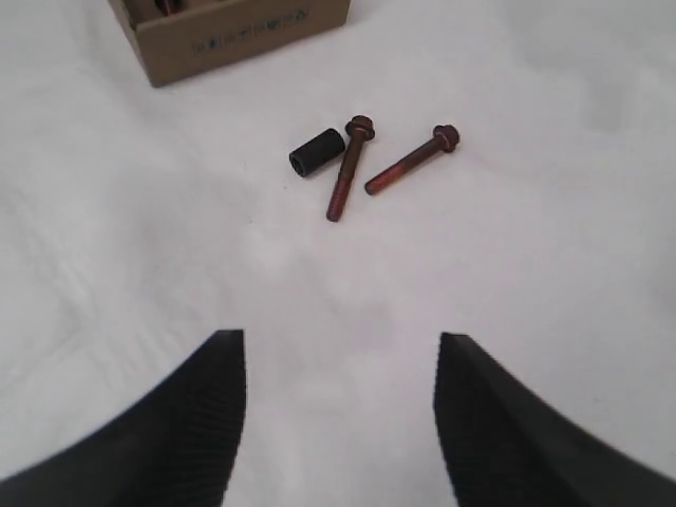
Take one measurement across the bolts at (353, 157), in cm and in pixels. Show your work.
Real size ≈ 6.4 cm
Edge pixels: (340, 216), (363, 116)
Size in the image = √((363 - 340)² + (216 - 116)²) = 103 px
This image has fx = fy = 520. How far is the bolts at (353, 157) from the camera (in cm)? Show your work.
Distance = focal length · real size / size in the image = 520 · 6.4 / 103 = 32.3 cm
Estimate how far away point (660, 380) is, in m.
0.29
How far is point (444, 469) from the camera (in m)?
0.26
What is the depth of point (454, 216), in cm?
32.0
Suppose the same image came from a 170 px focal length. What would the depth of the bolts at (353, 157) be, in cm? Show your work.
Distance = focal length · real size / size in the image = 170 · 6.4 / 103 = 10.6 cm
